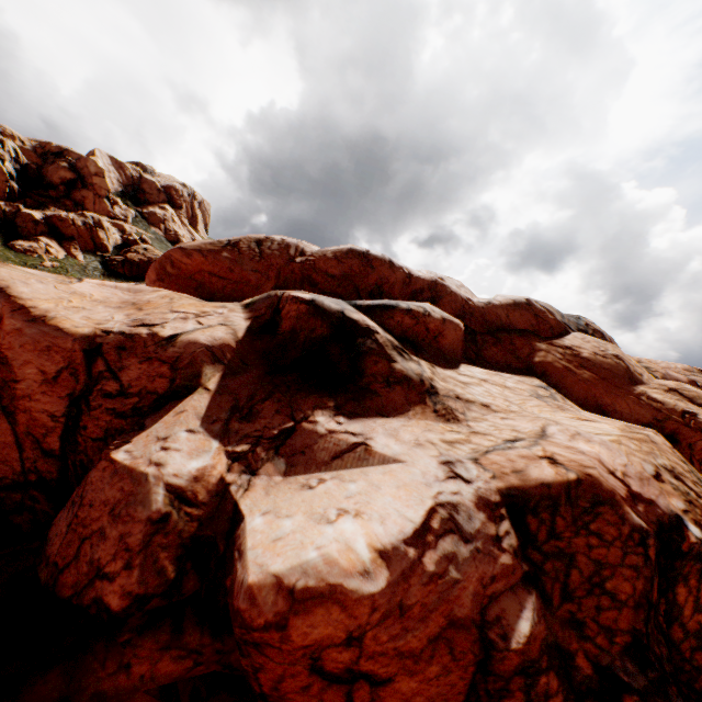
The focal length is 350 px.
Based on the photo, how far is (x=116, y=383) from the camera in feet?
44.4

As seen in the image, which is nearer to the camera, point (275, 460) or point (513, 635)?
point (513, 635)

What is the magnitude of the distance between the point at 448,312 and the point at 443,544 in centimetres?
1697

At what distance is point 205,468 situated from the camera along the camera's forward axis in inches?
420

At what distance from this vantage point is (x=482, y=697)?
24.4ft

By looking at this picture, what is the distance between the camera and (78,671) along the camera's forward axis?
26.0ft

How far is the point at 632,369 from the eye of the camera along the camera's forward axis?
22.8m

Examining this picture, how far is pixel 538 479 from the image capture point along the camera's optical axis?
33.0 ft

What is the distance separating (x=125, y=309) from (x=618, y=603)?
20.1 metres

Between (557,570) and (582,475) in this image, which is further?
(582,475)

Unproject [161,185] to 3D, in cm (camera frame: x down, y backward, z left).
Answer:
(-3604, -7662, 4131)

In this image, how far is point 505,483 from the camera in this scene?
33.3 ft

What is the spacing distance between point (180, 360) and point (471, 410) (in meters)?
11.9

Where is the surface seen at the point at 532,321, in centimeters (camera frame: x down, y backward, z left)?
(-204, -2462, -1274)

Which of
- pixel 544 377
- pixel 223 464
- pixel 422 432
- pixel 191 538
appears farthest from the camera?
pixel 544 377

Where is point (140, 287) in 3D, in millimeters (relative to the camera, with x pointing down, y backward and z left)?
(-3333, -18547, 11099)

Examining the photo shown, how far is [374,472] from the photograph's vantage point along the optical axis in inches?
432

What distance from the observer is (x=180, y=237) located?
73.3 metres

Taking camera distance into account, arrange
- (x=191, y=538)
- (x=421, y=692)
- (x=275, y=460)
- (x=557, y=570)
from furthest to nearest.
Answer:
1. (x=275, y=460)
2. (x=191, y=538)
3. (x=557, y=570)
4. (x=421, y=692)

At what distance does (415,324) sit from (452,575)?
13.1 meters

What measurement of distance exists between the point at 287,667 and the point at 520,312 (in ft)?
78.5

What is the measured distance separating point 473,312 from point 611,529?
52.9 feet
